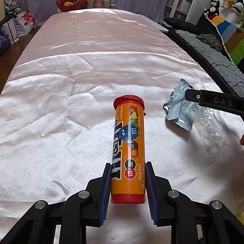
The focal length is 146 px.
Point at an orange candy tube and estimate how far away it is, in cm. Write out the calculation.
Pixel: (127, 153)
Edge pixels: (112, 149), (144, 149)
Size in the image = 144 - 112 = 32 px
Real size ~ 2.6 cm
Depth = focal length * real size / size in the image = 146 * 2.6 / 32 = 11.9 cm
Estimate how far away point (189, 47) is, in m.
1.071
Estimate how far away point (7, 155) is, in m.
0.148
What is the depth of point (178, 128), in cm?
22.4
